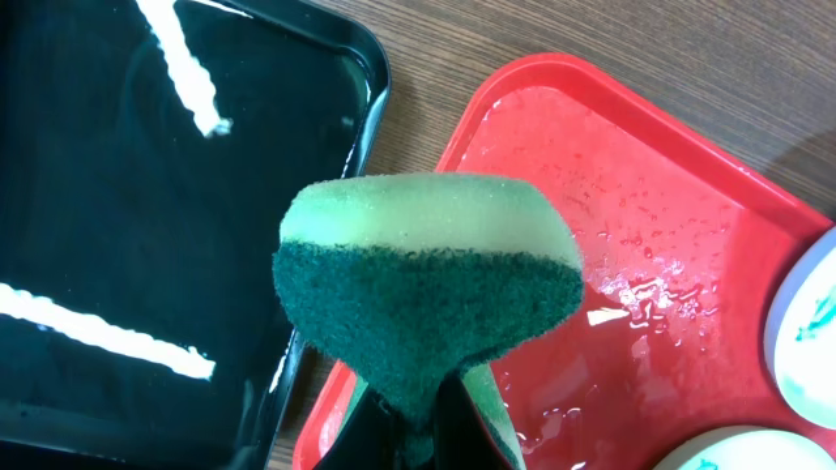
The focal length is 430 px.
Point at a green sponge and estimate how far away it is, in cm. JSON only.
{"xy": [427, 260], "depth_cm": 6.9}
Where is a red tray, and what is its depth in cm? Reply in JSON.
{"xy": [645, 374], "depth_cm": 28.1}
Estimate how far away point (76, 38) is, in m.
0.197
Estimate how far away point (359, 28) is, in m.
0.196
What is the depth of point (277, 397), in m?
0.245
